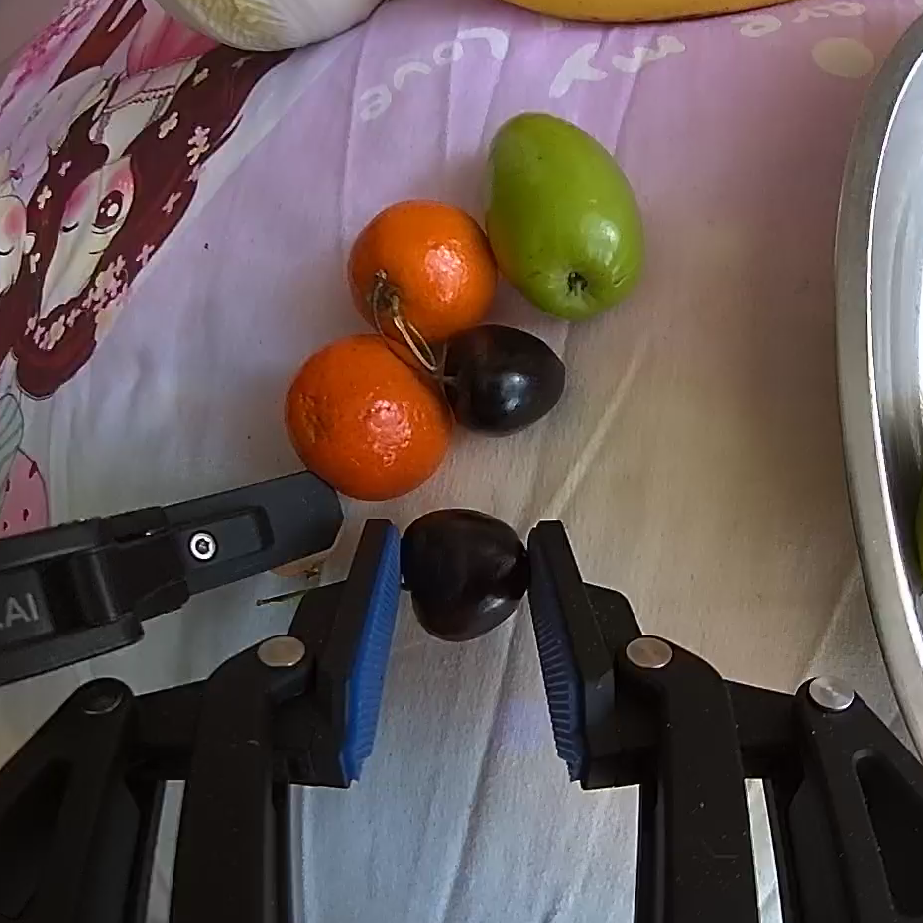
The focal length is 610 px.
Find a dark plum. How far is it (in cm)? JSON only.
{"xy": [468, 573], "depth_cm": 11.7}
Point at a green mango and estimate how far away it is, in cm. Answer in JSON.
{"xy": [562, 214], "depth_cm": 12.8}
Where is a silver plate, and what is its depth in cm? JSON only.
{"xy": [882, 234], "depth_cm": 9.8}
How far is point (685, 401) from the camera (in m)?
0.133
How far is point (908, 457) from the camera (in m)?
0.096
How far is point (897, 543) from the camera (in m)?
0.082
